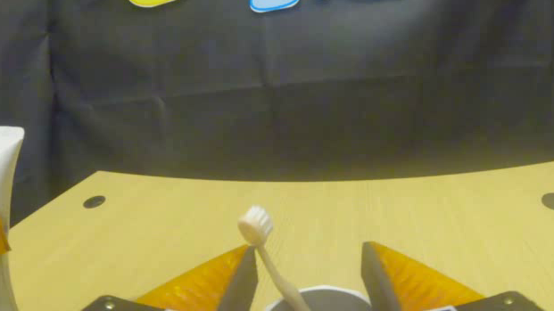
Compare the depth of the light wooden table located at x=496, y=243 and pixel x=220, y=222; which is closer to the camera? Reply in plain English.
Out of the light wooden table located at x=496, y=243 and pixel x=220, y=222, closest to the camera is the light wooden table located at x=496, y=243.
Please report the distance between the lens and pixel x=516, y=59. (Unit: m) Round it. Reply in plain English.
The camera sees pixel x=516, y=59 at a depth of 0.54 m.
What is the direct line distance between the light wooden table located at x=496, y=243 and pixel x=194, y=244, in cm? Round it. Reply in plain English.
The distance of the light wooden table located at x=496, y=243 from pixel x=194, y=244 is about 47 cm.
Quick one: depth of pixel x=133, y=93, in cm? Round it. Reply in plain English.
Seen from the camera, pixel x=133, y=93 lies at a depth of 86 cm.
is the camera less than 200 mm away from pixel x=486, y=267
No
